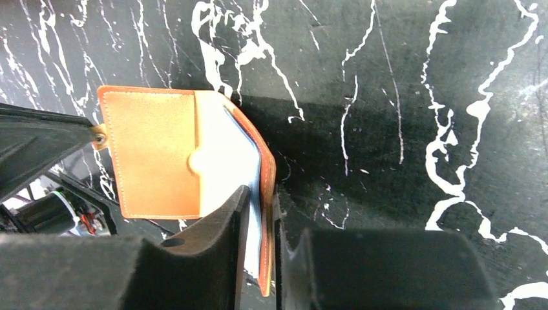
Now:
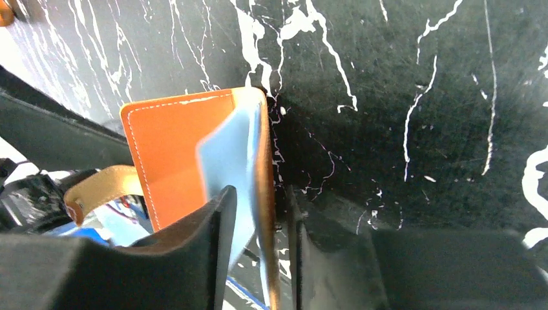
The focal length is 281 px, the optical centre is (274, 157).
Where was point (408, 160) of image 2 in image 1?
[346, 157]
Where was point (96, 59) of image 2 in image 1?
[61, 85]
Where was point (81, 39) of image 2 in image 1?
[45, 66]
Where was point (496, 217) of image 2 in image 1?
[414, 197]
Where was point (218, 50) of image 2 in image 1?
[184, 75]
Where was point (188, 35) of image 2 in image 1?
[156, 62]
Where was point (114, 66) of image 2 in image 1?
[81, 91]
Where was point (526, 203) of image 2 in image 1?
[431, 182]
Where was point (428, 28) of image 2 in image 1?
[348, 55]
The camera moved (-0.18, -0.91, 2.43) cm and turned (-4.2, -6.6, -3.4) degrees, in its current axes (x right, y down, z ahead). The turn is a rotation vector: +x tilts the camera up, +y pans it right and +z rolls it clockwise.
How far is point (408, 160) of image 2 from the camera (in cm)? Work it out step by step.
Match in image 1: (346, 157)
Lens distortion: small
Corrected for the turn = (346, 157) rotated by (4.2, 6.6, 3.4) degrees = (382, 141)
Parallax in x = 382 - 408 = -26 px
Pixels from centre = 382 - 274 = 108 px
Depth = (focal length · move right - pixels from centre · move ahead) / parallax = (281 · (-0.18) - 108 · 2.43) / (-26) = (-50.58 - 262.44) / (-26) = -313.02 / (-26) = 12.0 cm
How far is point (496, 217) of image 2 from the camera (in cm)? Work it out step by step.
Match in image 1: (414, 197)
Lens distortion: small
Corrected for the turn = (414, 197) rotated by (4.2, 6.6, 3.4) degrees = (453, 188)
Parallax in x = 453 - 496 = -43 px
Pixels from centre = 453 - 274 = 179 px
Depth = (focal length · move right - pixels from centre · move ahead) / parallax = (281 · (-0.18) - 179 · 2.43) / (-43) = (-50.58 - 434.97) / (-43) = -485.55 / (-43) = 11.3 cm
